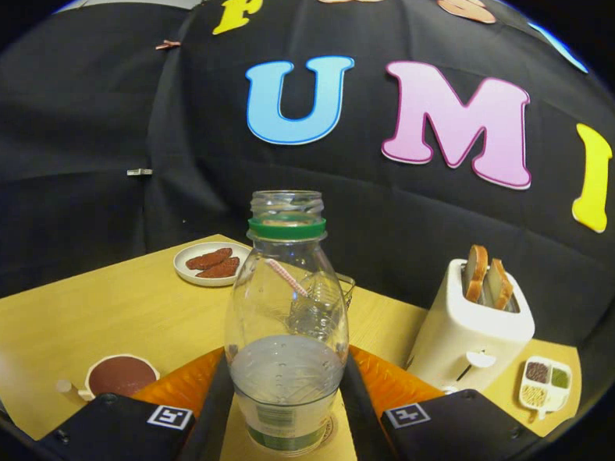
[request] In this photo, does the orange mat at (399, 381) lie less than 4.2 cm from the point the shot was taken from?
[reply] No
[request] what depth is the point at (463, 235) at
Measure in cm.
[reply] 47.4 cm
[request] Say which is more distant from the camera: the wooden table at (95, 322) or the brown-filled white bowl at (120, 374).
[reply] The wooden table
[request] Q: distance between the brown-filled white bowl at (120, 374) and the orange mat at (399, 381) (cm)?
[reply] 26.2 cm
[request] Need the farther of the white toaster at (470, 334) and the point at (253, 375) from the camera.
[reply] The white toaster at (470, 334)
[request] The point at (444, 182) closer than 120 cm to the lens?
[reply] Yes
[request] Need depth of the point at (200, 406) from the camera. Measure in cm.
[reply] 7.0 cm
[request] Can you tell if the point at (418, 161) is closer to the camera than the point at (321, 186)?
[reply] Yes
